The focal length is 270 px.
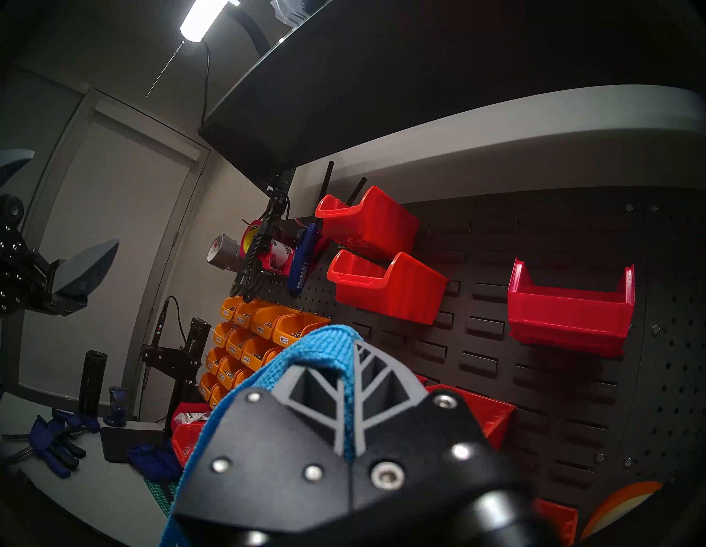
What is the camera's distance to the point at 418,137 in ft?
2.35

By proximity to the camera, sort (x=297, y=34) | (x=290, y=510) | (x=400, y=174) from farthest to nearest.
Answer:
1. (x=400, y=174)
2. (x=297, y=34)
3. (x=290, y=510)

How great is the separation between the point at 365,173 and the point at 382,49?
42.9cm

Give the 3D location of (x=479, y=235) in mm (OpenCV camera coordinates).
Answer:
(205, -56, 406)

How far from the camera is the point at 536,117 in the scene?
50.2cm

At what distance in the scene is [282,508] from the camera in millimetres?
41

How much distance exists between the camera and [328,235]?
43.0 centimetres

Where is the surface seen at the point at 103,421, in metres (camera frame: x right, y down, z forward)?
(-0.689, 0.421, 0.597)

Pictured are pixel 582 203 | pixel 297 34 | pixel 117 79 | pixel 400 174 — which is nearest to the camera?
pixel 582 203

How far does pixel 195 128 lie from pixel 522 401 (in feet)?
8.71

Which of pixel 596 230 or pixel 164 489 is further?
pixel 164 489

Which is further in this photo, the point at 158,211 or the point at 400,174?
the point at 158,211

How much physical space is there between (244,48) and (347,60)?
1.76 meters

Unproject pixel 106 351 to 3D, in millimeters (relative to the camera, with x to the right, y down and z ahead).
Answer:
(-1804, 593, 1705)

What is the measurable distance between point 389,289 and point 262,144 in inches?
25.98

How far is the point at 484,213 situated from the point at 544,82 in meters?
0.24

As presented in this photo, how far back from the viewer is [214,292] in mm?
1339

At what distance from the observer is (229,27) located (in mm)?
1396

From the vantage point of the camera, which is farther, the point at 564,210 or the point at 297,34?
the point at 297,34

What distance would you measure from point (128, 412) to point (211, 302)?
4.748ft

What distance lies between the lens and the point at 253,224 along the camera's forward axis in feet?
2.33

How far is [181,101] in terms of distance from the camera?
1.93m

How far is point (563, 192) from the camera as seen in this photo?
34.0 centimetres
